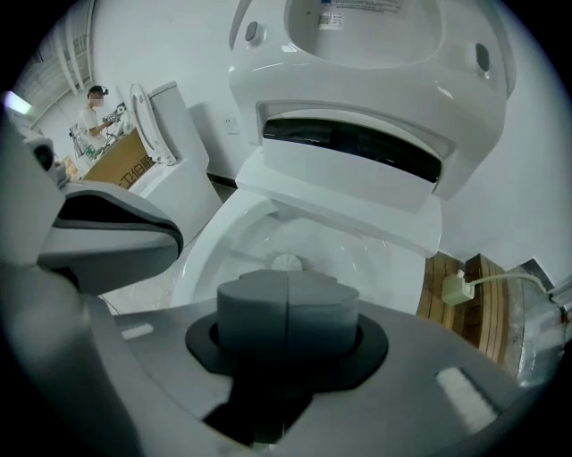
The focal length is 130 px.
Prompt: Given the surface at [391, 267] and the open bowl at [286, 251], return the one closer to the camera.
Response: The surface at [391, 267]

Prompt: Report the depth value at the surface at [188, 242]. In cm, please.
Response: Roughly 68.2 centimetres

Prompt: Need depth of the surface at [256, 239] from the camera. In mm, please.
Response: Roughly 327 millimetres

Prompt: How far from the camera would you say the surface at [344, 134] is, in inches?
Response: Roughly 6.3 inches

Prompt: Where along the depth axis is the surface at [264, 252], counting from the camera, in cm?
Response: Roughly 34.6 centimetres

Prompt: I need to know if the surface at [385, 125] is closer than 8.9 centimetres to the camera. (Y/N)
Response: N

